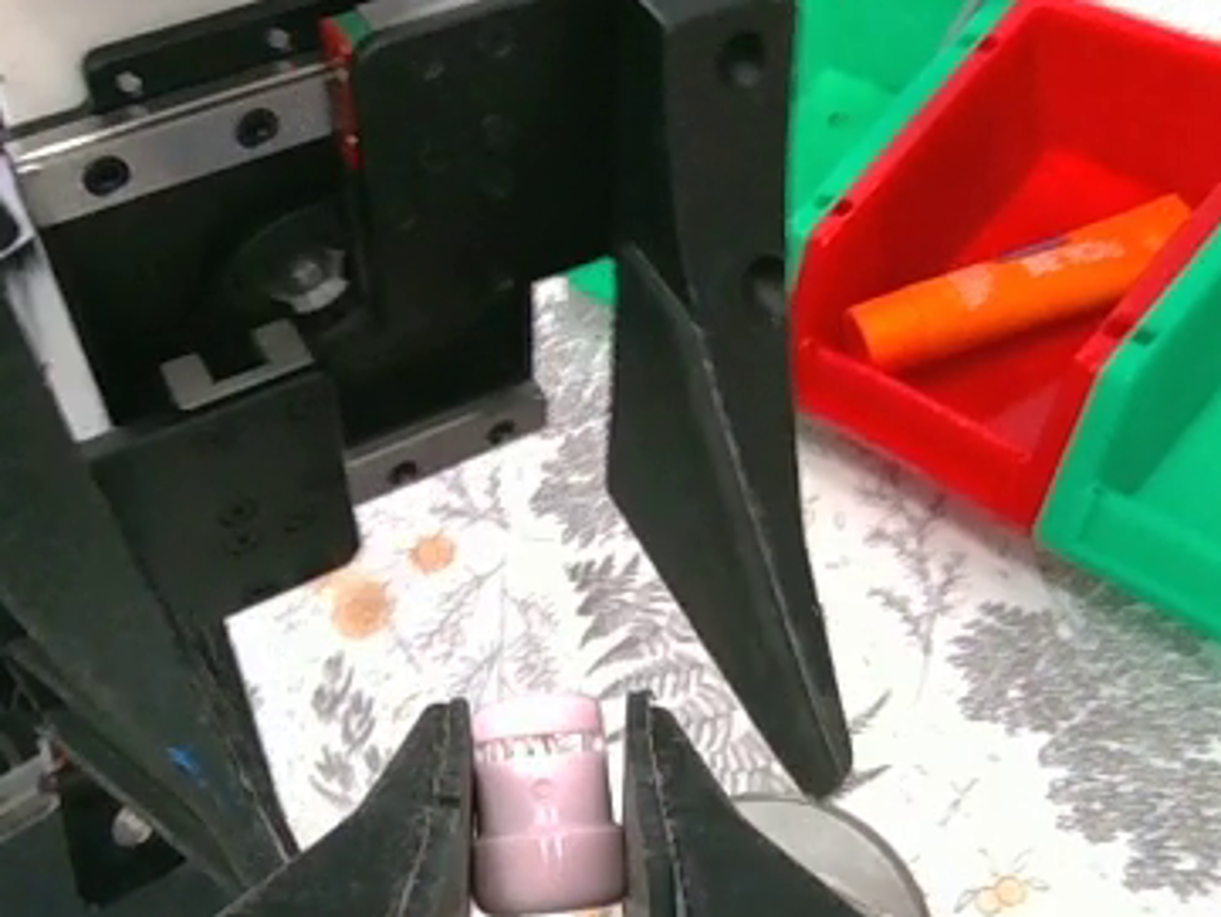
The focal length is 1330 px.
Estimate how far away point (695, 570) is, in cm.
22.3
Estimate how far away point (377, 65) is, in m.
0.165
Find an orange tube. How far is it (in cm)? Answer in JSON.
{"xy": [931, 319], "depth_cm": 49.7}
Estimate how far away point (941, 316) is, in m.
0.497
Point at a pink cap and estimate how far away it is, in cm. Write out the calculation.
Position in the image: (549, 851)
Endpoints: (549, 698), (549, 911)
Span in pixels = 911 - 698 = 213 px
Physical span ~ 2.0 cm
Distance = focal length * physical span / span in pixels = 1330 * 2.0 / 213 = 12.5 cm
